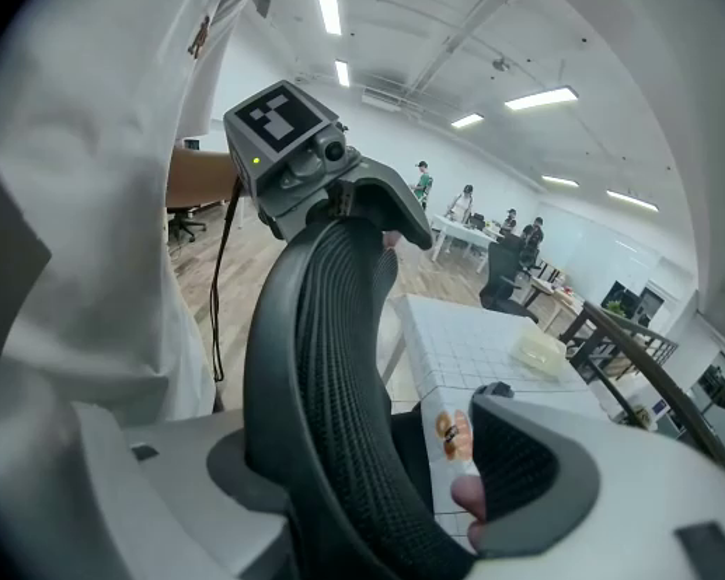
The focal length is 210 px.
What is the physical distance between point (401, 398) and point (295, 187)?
4.595 feet

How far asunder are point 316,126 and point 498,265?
2.191 meters

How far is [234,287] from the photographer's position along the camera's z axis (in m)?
1.829

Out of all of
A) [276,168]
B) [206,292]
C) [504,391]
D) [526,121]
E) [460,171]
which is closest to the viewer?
[276,168]

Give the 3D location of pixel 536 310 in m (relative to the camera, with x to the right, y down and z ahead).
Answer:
(3.247, 0.386, 3.152)

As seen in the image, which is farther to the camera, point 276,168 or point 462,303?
point 462,303

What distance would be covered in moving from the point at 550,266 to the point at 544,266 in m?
0.157

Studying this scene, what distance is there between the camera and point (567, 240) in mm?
4076

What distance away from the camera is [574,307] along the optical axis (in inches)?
59.01

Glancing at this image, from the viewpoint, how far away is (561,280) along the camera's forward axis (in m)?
1.802

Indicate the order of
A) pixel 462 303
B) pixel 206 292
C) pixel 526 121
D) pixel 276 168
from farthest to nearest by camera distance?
pixel 526 121, pixel 462 303, pixel 206 292, pixel 276 168

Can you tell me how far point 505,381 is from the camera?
554mm

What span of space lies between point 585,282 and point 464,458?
6109 mm

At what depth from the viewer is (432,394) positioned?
0.507 meters

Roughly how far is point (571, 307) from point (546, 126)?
4395 millimetres

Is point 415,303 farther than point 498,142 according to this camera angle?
No

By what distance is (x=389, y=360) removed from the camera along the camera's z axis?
1025 millimetres

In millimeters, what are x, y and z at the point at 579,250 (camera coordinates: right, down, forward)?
(5522, -1077, 3682)

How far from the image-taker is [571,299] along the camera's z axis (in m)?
1.673

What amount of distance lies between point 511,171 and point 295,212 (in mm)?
6858

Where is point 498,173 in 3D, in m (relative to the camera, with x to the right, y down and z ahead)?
(3.642, -3.296, 4.629)

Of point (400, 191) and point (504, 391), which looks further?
point (504, 391)

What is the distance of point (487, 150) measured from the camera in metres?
4.382
